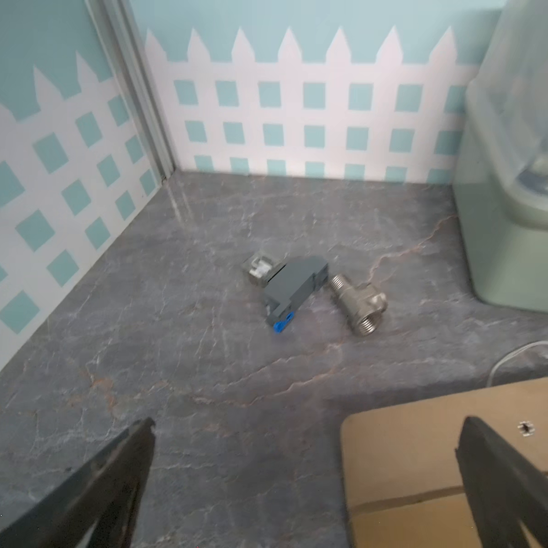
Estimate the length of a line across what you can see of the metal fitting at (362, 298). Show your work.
Real size ≈ 3.3 cm
Opposite edges: (342, 310), (377, 290)
Size in the image = √((377 − 342)² + (310 − 290)²) = 40 px
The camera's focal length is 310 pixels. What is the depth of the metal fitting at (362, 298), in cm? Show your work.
Depth = focal length × real size ÷ size in the image = 310 × 3.3 ÷ 40 = 25.6 cm
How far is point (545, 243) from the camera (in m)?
0.19
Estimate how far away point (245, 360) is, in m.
0.23
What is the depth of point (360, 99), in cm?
39.3
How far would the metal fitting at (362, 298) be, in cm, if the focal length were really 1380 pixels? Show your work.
Depth = focal length × real size ÷ size in the image = 1380 × 3.3 ÷ 40 = 113.8 cm
